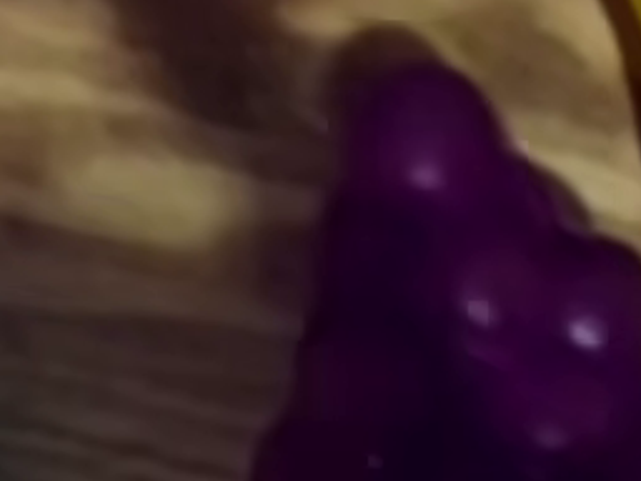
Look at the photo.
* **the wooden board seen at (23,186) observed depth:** 152 millimetres.
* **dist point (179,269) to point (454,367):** 54 millimetres.
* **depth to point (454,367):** 117 millimetres.
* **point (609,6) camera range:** 132 millimetres.
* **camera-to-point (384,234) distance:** 123 millimetres.
